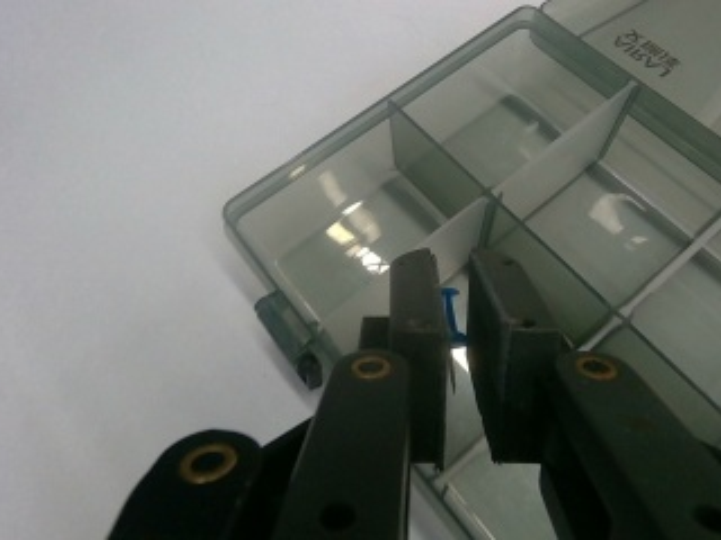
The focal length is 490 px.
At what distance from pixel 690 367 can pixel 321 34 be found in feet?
0.670

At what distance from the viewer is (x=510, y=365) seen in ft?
0.239

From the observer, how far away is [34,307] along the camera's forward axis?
189 millimetres

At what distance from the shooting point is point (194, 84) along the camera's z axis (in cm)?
22.5

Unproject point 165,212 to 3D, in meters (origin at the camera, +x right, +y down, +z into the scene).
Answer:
(-0.076, -0.023, 0.199)

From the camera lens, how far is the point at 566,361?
0.070 metres

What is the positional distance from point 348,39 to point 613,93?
0.399 ft

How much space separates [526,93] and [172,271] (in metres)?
0.158

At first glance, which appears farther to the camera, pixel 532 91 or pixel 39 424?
pixel 532 91

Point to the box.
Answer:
(557, 136)

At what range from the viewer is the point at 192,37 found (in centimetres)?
23.7

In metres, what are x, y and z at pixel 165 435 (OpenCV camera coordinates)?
(-0.063, 0.054, 0.165)

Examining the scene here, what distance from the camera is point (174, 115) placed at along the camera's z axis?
0.718ft

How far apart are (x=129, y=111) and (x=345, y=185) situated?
112 mm

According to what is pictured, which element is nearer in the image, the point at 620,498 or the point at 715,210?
the point at 620,498

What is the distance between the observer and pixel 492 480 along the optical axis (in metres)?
0.145

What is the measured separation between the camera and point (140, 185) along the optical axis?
8.11 inches

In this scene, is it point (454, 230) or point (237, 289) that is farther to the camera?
point (237, 289)
